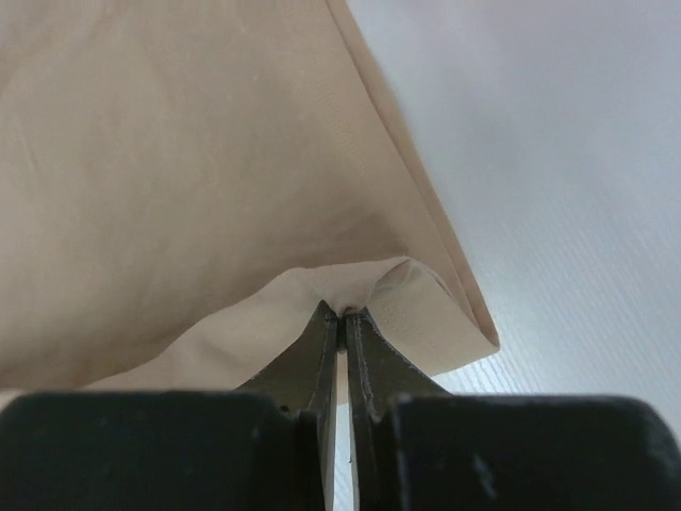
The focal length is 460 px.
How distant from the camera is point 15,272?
0.847ft

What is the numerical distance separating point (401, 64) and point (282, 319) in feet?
0.478

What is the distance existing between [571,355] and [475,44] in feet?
0.555

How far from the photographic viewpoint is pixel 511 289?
0.782 feet

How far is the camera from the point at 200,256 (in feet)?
0.820

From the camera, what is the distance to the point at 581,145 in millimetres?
233

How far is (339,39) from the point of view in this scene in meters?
0.240

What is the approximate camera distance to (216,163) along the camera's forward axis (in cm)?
24.7

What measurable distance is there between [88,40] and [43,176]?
0.078 m

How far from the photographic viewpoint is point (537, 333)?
0.782 ft

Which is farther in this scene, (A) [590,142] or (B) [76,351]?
(B) [76,351]

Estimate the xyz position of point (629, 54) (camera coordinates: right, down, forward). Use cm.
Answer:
(14.7, -10.2, 22.9)

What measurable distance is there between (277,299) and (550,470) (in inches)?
6.46

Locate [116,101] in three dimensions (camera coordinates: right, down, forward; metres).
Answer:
(-0.122, -0.084, 0.251)

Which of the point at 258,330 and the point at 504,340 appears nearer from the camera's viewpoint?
the point at 258,330

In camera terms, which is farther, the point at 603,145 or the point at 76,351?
the point at 76,351

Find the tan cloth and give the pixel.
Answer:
(368, 283)

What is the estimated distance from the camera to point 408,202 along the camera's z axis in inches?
9.46
